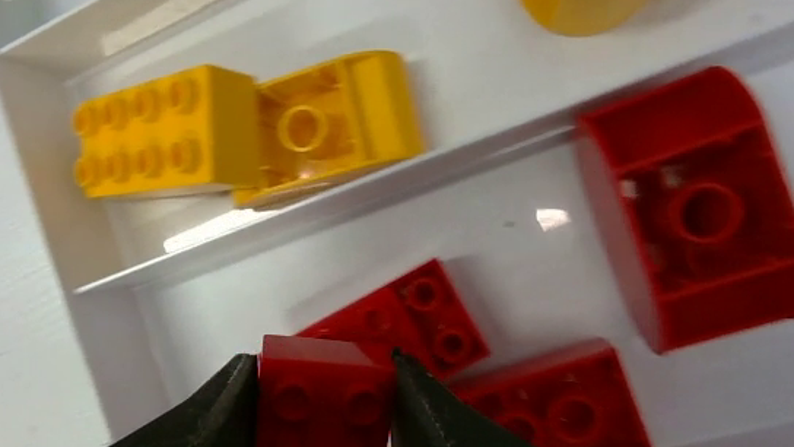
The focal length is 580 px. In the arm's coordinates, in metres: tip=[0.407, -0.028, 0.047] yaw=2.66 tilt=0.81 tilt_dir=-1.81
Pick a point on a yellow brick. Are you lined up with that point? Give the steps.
Yellow brick: pixel (172, 135)
Going straight down, the gripper lands at: (322, 365)
Gap right in the picture: about -0.044 m
Gap up in the picture: about 0.062 m
Picture right, in the arm's axes = (cos(yaw), sin(yaw)) = (cos(2.66), sin(2.66)) = (-0.886, 0.463)
Picture up, in the arm's axes = (-sin(yaw), cos(yaw)) = (-0.463, -0.886)
Move = gap right * picture right + gap up * picture up = -0.044 * (-0.886, 0.463) + 0.062 * (-0.463, -0.886) = (0.010, -0.075) m
Target = tip + move = (0.407, -0.028) + (0.010, -0.075) = (0.417, -0.103) m
Distance to move = sqrt(0.010^2 + (-0.075)^2) = 0.076 m
Lined up (within 0.02 m)? 0.076 >= 0.02, so no
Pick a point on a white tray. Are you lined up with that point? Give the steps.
White tray: pixel (494, 203)
Going straight down, the gripper lands at: (322, 365)
Gap right in the picture: about 0.043 m
Gap up in the picture: about 0.043 m
Picture right, in the arm's axes = (cos(yaw), sin(yaw)) = (cos(2.66), sin(2.66)) = (-0.886, 0.463)
Picture up, in the arm's axes = (-sin(yaw), cos(yaw)) = (-0.463, -0.886)
Move = gap right * picture right + gap up * picture up = 0.043 * (-0.886, 0.463) + 0.043 * (-0.463, -0.886) = (-0.058, -0.018) m
Target = tip + move = (0.407, -0.028) + (-0.058, -0.018) = (0.349, -0.046) m
Distance to move = sqrt((-0.058)^2 + (-0.018)^2) = 0.061 m
Lined up (within 0.02 m)? 0.061 >= 0.02, so no
